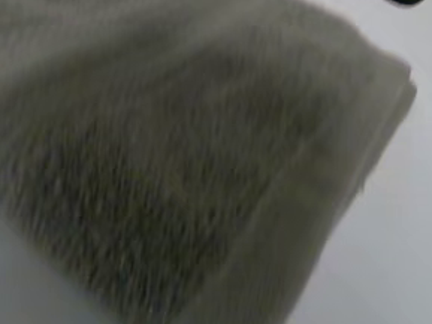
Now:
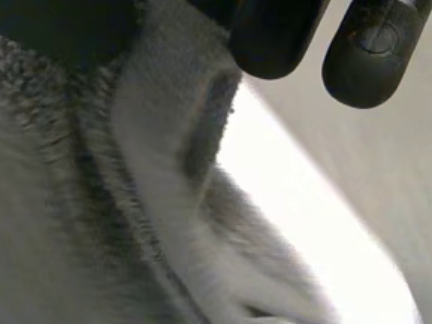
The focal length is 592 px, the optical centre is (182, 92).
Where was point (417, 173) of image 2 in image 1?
out of view
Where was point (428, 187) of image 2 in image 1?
out of view
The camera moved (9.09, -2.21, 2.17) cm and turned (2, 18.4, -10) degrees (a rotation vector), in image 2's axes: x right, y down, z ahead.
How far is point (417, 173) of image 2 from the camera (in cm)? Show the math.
Same point in image 1: out of view, so can't triangulate
Depth by eye ~ 63.1 cm
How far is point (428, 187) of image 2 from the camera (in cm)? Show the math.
Same point in image 1: out of view, so can't triangulate
Depth by eye ~ 63.0 cm
